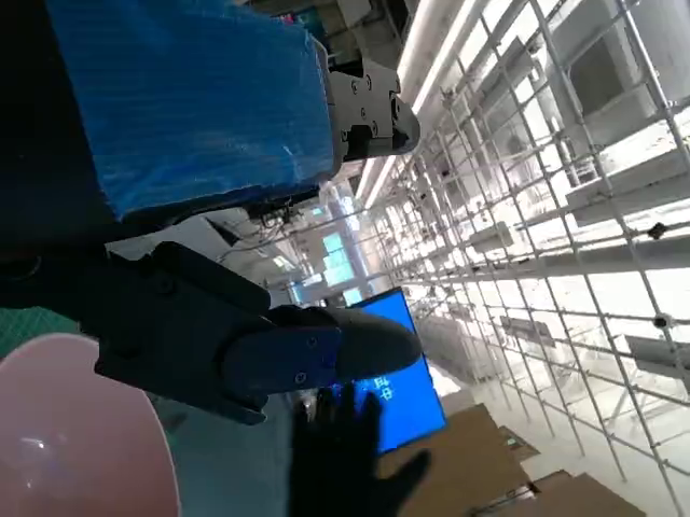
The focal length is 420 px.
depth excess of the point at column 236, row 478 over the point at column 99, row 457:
0.771 metres
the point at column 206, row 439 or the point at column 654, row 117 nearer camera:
the point at column 206, row 439
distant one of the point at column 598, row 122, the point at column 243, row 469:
the point at column 598, row 122
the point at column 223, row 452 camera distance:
1.111 metres
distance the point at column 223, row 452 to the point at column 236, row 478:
0.074 metres
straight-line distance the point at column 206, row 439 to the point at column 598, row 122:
3.064 metres
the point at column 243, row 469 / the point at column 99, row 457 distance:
0.874 metres
